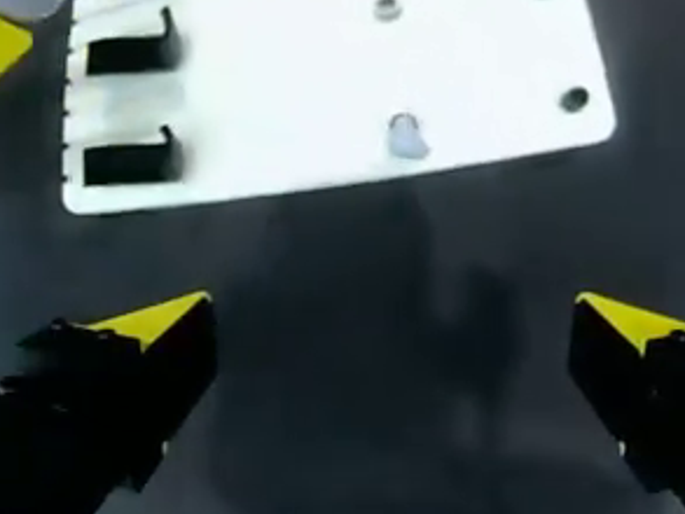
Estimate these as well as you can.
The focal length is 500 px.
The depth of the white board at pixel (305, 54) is 22.5 centimetres.
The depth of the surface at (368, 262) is 22.8 centimetres.
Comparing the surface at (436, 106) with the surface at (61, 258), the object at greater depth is the surface at (61, 258).
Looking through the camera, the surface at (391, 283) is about 22.7 centimetres away.
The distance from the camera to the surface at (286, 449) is 24.3 centimetres.
